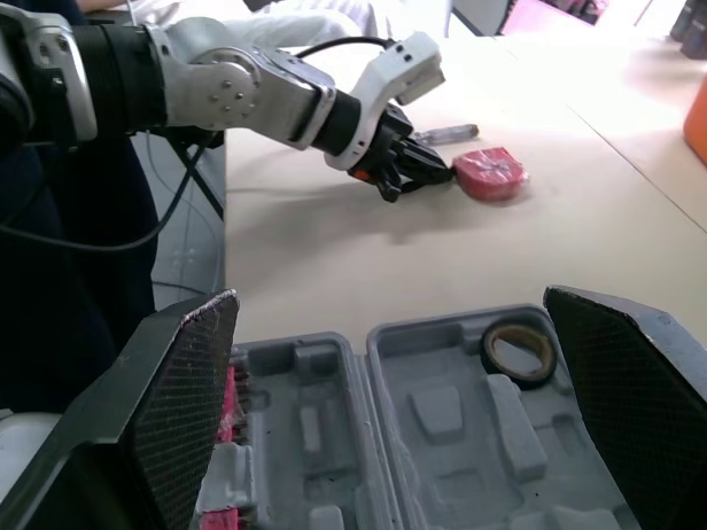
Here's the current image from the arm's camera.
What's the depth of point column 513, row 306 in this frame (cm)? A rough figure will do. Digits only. 28
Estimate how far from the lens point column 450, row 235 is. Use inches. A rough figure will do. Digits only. 14
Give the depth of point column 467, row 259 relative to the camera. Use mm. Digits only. 339
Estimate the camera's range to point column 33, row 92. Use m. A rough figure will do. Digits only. 0.23
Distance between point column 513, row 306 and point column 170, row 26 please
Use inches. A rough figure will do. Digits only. 11
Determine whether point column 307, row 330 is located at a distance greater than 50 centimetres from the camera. No.
